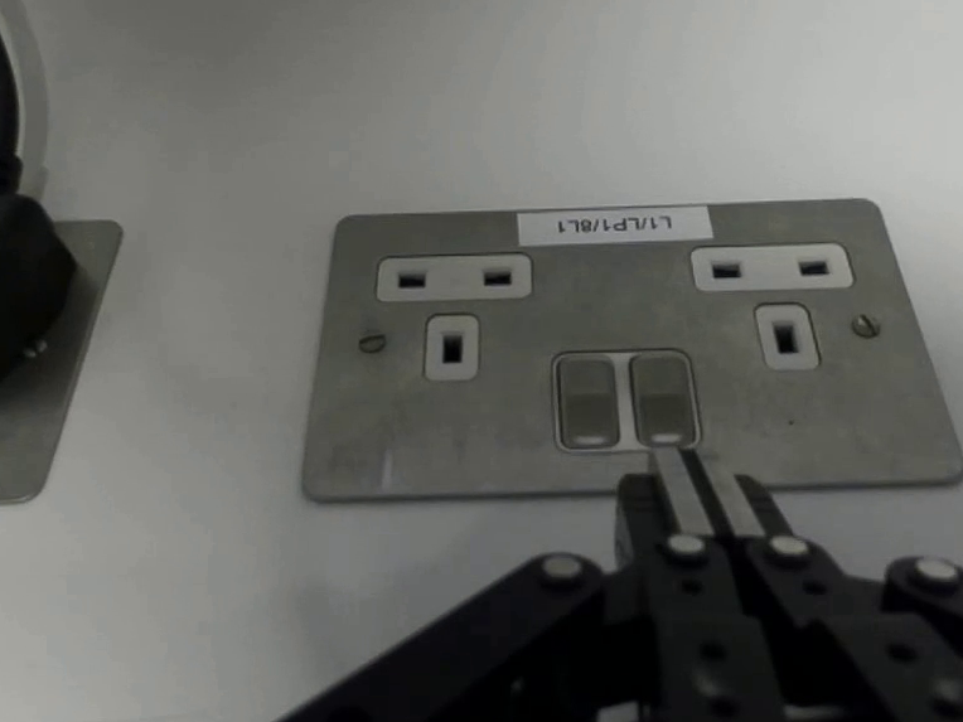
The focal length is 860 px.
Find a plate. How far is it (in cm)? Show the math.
Pixel: (632, 303)
Edge pixels: (318, 358), (923, 341)
Size in pixels = √((923 - 318)² + (358 - 341)²) = 605 px
Actual size ≈ 14.7 cm
Distance from the camera = focal length · actual size / size in pixels = 860 · 14.7 / 605 = 20.9 cm
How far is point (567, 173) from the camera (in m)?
0.244
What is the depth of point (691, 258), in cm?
22.5
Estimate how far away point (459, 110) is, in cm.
26.0
